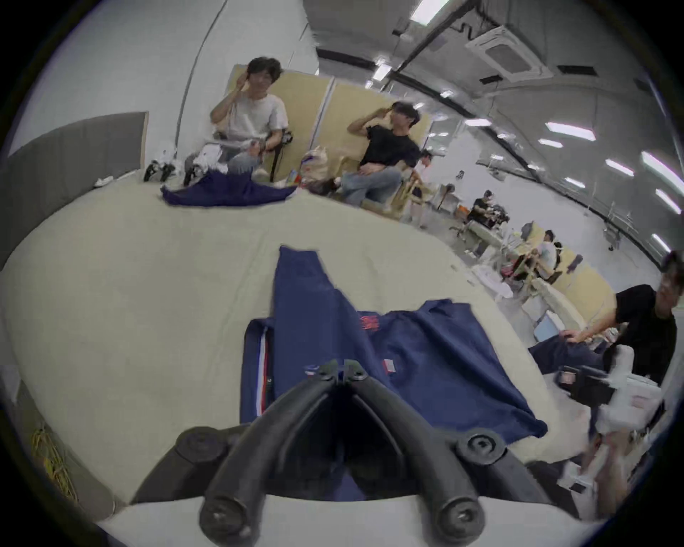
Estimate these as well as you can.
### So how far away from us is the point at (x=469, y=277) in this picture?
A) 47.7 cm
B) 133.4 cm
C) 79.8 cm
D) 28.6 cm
C) 79.8 cm

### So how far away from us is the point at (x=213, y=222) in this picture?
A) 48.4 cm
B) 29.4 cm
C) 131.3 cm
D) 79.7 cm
A) 48.4 cm

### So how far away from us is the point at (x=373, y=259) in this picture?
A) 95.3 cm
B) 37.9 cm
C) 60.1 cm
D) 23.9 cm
C) 60.1 cm

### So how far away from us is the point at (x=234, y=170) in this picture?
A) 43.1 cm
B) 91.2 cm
B) 91.2 cm

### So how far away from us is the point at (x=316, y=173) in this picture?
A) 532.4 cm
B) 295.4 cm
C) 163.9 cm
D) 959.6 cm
C) 163.9 cm

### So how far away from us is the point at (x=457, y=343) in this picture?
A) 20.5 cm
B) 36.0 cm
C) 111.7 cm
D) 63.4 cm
B) 36.0 cm

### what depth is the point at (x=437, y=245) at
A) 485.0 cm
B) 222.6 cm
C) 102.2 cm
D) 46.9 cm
C) 102.2 cm

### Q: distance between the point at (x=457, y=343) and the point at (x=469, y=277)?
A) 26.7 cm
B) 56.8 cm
B) 56.8 cm

